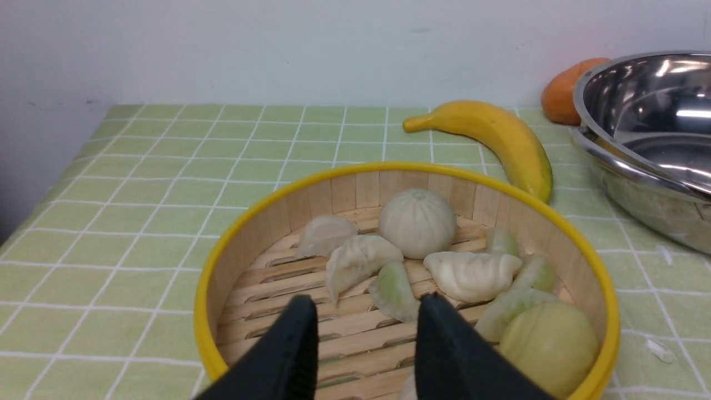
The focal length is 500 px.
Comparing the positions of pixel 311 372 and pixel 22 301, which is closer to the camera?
pixel 311 372

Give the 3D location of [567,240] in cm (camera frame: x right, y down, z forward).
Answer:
(12.0, 1.9, 28.8)

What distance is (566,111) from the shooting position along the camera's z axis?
0.51 m

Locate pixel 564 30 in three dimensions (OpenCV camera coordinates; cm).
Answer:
(21.2, -18.1, 51.9)

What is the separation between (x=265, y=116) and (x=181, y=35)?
12.3 cm

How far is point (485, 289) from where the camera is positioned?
28.5 cm

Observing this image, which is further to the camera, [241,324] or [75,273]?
[75,273]

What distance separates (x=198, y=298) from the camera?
253mm

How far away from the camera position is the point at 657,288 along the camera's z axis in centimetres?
33.5

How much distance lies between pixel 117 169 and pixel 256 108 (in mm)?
172

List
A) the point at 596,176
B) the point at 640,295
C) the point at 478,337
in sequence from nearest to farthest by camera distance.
the point at 478,337 → the point at 640,295 → the point at 596,176

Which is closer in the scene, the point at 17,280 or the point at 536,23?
the point at 17,280

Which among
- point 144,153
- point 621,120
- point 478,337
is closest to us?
point 478,337

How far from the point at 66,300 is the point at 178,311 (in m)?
0.08

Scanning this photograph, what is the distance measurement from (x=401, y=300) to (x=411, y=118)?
0.28 m

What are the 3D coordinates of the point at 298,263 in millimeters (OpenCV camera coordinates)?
(-39, 37, 324)

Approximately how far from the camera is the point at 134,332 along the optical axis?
0.31m

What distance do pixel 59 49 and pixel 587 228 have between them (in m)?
0.57

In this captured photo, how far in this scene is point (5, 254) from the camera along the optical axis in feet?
1.24

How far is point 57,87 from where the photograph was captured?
1.935ft

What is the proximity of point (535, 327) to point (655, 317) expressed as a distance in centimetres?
13.8

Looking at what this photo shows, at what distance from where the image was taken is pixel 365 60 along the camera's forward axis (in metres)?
0.55

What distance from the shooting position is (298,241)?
337mm
